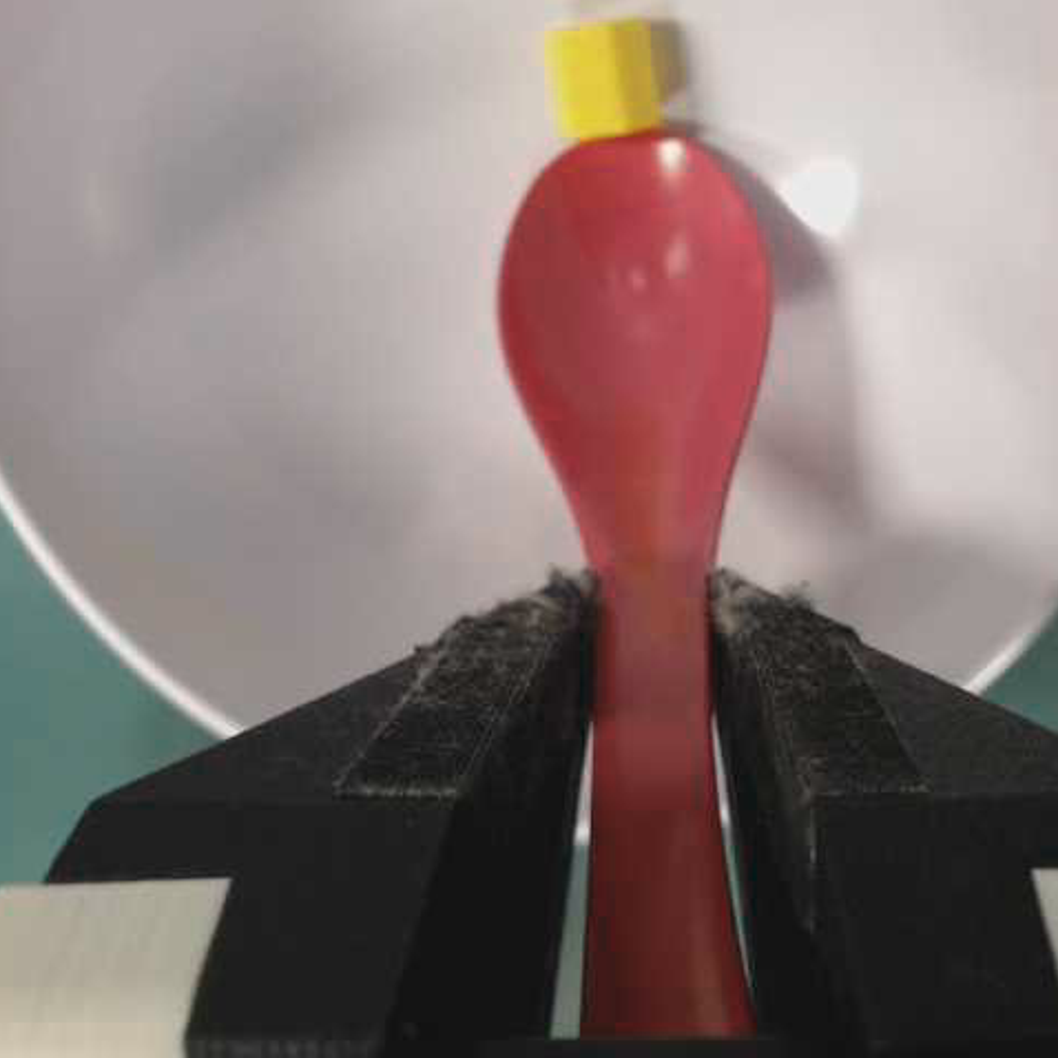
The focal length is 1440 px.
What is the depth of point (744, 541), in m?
0.198
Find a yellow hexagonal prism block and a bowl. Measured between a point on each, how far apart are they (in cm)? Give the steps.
Yellow hexagonal prism block: at (612, 76), depth ≈ 19.4 cm
Bowl: at (246, 397), depth ≈ 20.8 cm
Offset across the image ≈ 6.8 cm
Depth offset = 20.8 - 19.4 = 1.4 cm
Straight-line distance = √(offset across the image² + depth offset²) = √(6.8² + 1.4²) = 6.9 cm
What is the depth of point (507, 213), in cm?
21.5
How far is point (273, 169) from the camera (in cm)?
20.8
